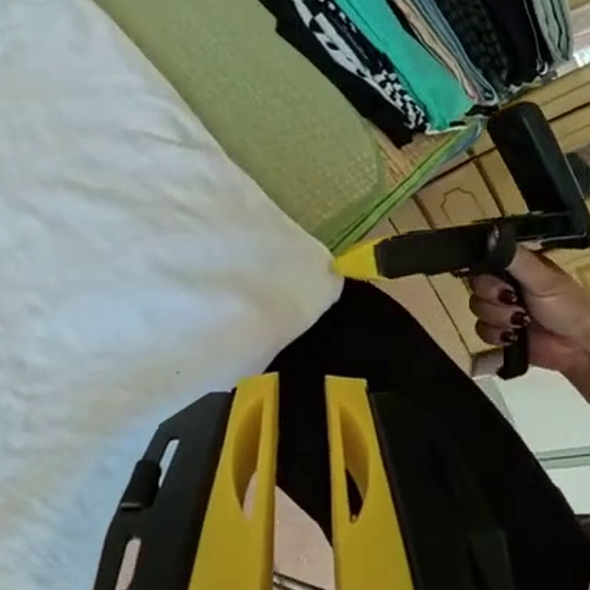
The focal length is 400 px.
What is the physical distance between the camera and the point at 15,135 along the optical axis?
23.0 centimetres

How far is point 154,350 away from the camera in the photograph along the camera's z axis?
0.23 m

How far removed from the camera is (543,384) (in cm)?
162.5

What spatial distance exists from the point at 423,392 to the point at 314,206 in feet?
0.67

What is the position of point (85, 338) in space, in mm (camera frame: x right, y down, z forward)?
(-119, 20, 213)

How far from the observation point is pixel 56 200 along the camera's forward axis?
0.23 meters

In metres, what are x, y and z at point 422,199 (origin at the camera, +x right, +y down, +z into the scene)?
(0.521, -0.412, 1.646)

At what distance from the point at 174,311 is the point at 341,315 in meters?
0.14

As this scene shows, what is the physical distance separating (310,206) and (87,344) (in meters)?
0.25

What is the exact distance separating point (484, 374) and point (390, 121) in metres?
1.59

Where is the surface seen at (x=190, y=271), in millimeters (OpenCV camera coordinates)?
(-68, -17, 263)

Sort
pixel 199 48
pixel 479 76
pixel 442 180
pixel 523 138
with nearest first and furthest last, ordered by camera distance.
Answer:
pixel 523 138 → pixel 199 48 → pixel 479 76 → pixel 442 180

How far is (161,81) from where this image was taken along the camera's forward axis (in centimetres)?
31.3

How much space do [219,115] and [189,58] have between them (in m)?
0.08

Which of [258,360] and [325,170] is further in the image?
[325,170]

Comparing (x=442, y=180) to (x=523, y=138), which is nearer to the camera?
(x=523, y=138)

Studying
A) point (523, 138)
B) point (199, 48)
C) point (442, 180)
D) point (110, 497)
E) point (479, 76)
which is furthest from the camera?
point (442, 180)

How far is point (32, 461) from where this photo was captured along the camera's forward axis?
0.559 ft

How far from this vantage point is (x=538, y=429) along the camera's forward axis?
68.12 inches

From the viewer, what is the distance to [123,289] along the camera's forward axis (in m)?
0.23

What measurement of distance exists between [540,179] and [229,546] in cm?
31.0

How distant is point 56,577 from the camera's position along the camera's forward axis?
0.15 m
